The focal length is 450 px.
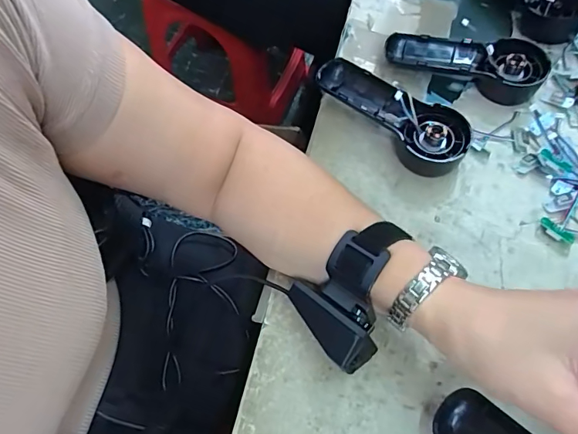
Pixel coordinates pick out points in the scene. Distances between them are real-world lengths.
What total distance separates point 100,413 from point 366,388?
208mm

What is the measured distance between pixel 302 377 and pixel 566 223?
10.00 inches

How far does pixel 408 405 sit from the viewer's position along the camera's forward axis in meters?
0.317

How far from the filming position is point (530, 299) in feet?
0.786

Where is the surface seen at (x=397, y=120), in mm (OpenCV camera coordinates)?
(100, -89, 407)

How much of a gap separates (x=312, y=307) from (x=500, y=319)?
123mm

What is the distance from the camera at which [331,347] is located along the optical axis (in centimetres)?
29.5

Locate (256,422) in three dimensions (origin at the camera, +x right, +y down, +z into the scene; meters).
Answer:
(-0.023, 0.145, 0.315)

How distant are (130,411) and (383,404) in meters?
0.207

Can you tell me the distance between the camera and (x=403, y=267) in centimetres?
27.5

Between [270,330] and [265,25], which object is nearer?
[270,330]

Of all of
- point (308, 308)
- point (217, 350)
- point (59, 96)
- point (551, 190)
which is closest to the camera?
point (59, 96)

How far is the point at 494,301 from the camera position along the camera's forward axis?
0.810 feet

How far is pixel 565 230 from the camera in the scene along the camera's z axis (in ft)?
1.218

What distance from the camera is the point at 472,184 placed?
397 millimetres

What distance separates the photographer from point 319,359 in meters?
0.332

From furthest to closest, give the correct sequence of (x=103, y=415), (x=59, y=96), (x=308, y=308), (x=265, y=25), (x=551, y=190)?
(x=265, y=25), (x=551, y=190), (x=103, y=415), (x=308, y=308), (x=59, y=96)

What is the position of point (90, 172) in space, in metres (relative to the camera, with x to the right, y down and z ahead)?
(-0.124, -0.028, 0.280)

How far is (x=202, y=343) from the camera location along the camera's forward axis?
0.429m

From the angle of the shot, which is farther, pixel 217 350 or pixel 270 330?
pixel 217 350

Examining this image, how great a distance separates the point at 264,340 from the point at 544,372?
0.189 metres

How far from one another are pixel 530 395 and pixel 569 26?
0.399 m
